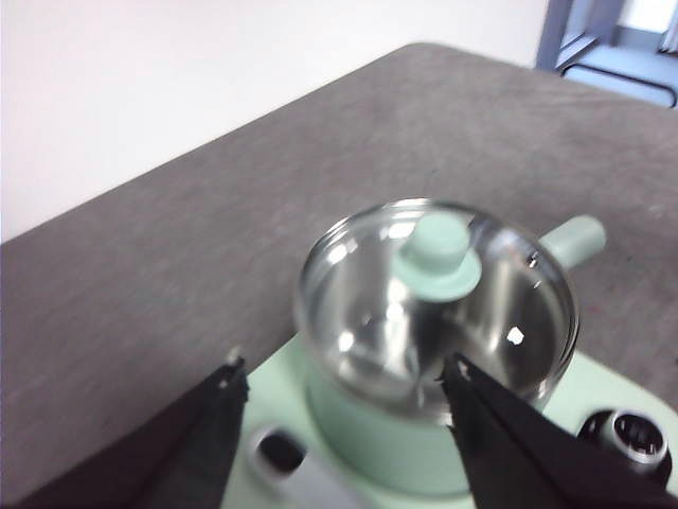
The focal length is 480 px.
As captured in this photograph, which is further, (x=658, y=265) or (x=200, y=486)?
(x=658, y=265)

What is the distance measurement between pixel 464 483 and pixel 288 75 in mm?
650

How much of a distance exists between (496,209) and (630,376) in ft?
0.767

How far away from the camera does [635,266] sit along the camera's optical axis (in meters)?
0.492

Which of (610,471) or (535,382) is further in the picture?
(535,382)

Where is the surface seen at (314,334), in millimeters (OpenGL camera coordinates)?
(-19, -45, -271)

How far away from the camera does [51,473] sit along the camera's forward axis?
1.141 ft

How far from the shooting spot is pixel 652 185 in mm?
592

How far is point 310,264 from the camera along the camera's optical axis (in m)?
0.293

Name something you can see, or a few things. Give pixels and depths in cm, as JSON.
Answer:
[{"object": "lid", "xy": [436, 296], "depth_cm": 25.2}]

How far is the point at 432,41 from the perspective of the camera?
1013 millimetres

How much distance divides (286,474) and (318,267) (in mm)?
119

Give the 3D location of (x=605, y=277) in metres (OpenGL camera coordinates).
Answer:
(0.257, -0.022, -0.482)

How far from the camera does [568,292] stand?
10.70 inches

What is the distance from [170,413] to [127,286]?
1.422 ft

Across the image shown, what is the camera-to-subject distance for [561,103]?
2.466ft

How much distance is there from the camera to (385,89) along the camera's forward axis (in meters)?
0.803

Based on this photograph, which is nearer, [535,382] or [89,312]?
[535,382]
